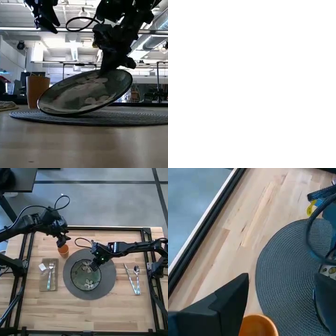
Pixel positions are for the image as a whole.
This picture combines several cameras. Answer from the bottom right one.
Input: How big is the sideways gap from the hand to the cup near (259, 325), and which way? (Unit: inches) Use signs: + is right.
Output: -1.0
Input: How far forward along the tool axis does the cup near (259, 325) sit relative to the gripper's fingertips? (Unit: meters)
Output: 0.115
